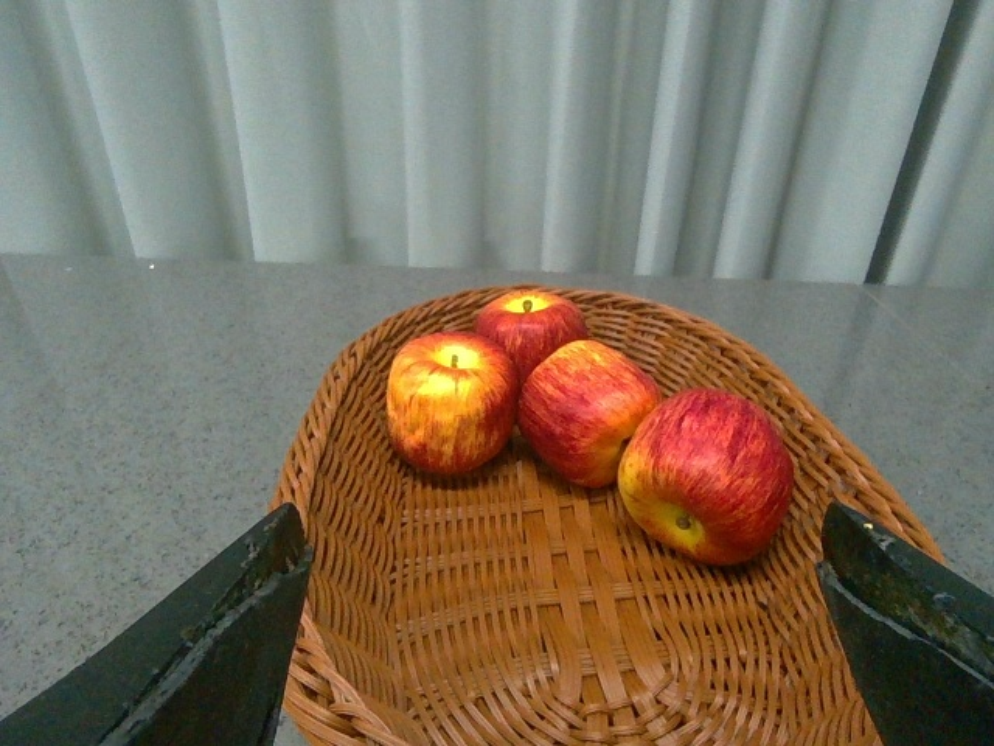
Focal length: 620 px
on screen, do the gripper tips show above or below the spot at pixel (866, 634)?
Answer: The gripper tips appear above the spot at pixel (866, 634) in the picture.
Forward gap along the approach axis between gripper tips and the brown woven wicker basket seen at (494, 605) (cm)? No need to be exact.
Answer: The gripper's remaining advance to be level with the brown woven wicker basket seen at (494, 605) is 10 centimeters.
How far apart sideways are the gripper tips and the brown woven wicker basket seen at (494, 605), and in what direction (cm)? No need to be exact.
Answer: The TCP must translate sideways to align with the brown woven wicker basket seen at (494, 605), by 1 centimeter left.
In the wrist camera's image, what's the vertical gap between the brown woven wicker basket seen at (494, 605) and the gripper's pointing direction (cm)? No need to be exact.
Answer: Measured in the wrist cam image, the brown woven wicker basket seen at (494, 605)'s vertical distance from the end effector's aim line is 14 centimeters down.
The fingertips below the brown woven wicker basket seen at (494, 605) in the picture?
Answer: No.
